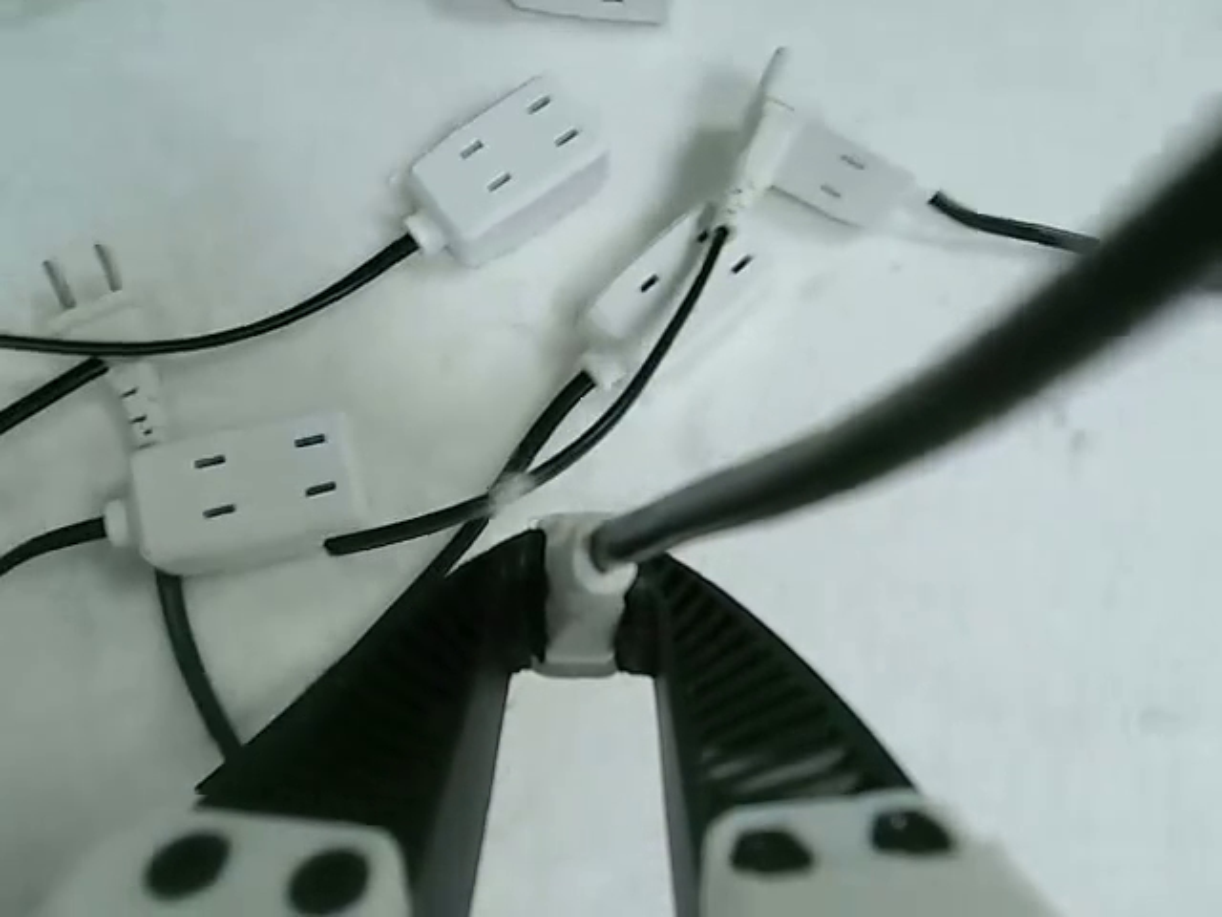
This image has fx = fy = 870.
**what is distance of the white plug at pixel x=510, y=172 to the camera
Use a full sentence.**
Along the camera's viewing axis, the white plug at pixel x=510, y=172 is 229 mm out.

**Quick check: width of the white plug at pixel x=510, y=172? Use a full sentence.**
In reality, the white plug at pixel x=510, y=172 is 33 mm wide.

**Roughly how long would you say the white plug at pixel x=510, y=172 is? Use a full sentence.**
From one end to the other, the white plug at pixel x=510, y=172 is roughly 57 mm.

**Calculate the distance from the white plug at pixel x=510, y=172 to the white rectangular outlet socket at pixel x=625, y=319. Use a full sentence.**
The 3D distance between the white plug at pixel x=510, y=172 and the white rectangular outlet socket at pixel x=625, y=319 comes to 51 mm.

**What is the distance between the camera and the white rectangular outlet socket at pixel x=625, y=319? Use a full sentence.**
The camera sees the white rectangular outlet socket at pixel x=625, y=319 at a depth of 220 mm.

